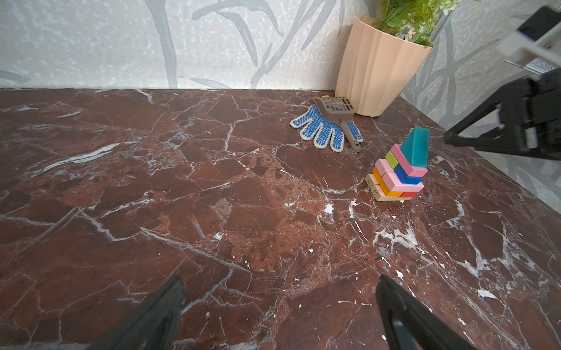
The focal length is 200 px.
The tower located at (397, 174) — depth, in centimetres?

33.7

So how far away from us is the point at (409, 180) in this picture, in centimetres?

32.5

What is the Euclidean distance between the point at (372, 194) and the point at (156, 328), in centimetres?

36.2

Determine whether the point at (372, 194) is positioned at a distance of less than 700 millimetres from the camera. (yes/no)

yes

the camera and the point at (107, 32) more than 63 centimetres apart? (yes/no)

no

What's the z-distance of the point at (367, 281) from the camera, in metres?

0.255

